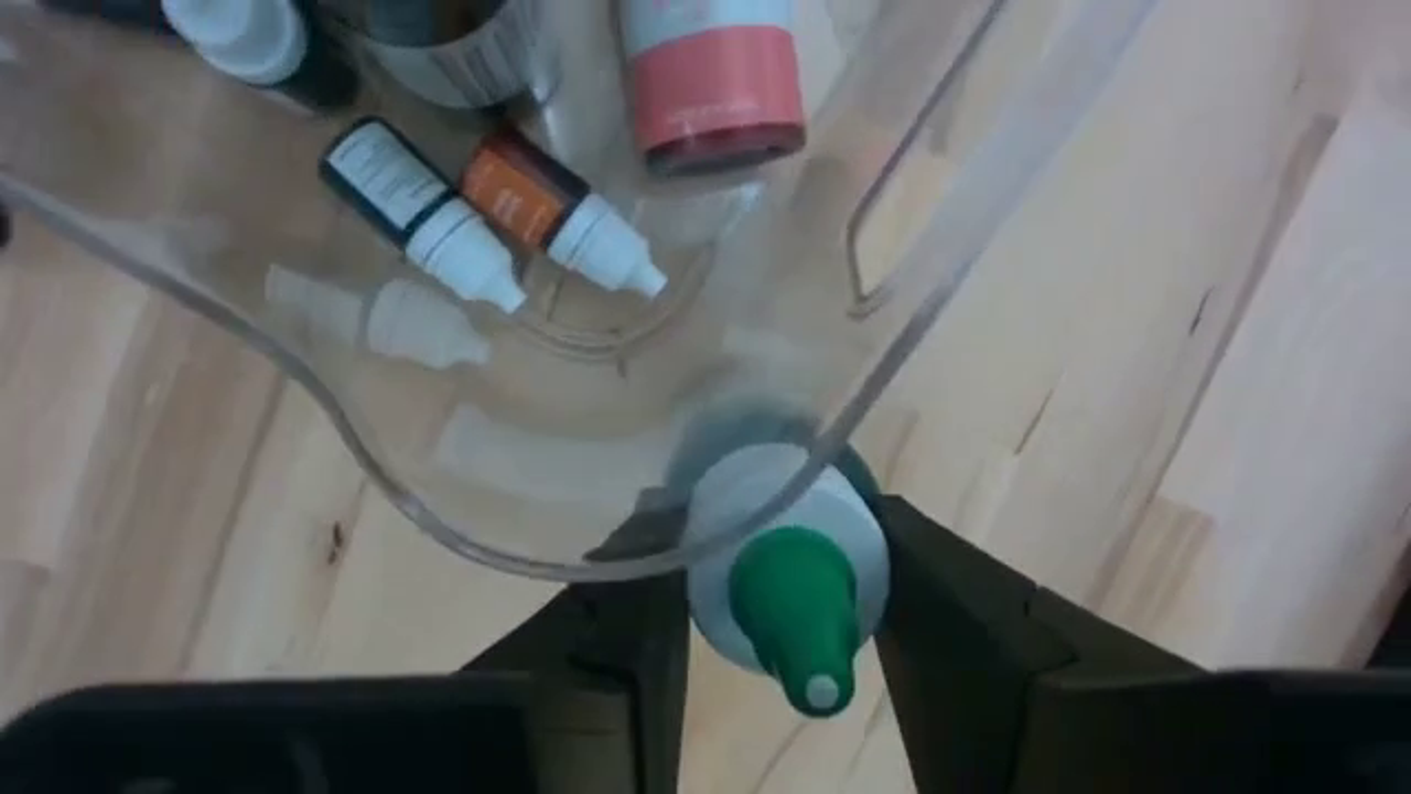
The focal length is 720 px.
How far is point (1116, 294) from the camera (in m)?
0.194
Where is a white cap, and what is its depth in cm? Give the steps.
Pixel: (600, 245)
Edges: (570, 221), (650, 296)
Apparent size = sqrt((650 - 570)**2 + (296 - 221)**2) = 110 px
Real size ~ 2.4 cm
Depth = focal length * real size / apparent size = 720 * 2.4 / 110 = 15.7 cm
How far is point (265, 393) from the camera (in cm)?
16.9
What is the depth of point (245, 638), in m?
0.178
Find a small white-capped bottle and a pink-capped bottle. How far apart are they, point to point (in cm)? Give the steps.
Small white-capped bottle: at (375, 168), depth ~ 14.2 cm
Pink-capped bottle: at (717, 98), depth ~ 13.5 cm
Gap in the image plane ~ 6.9 cm
Depth gap = 14.2 - 13.5 = 0.7 cm
Total distance = sqrt(gap in the image plane**2 + depth gap**2) = sqrt(6.9**2 + 0.7**2) = 6.9 cm
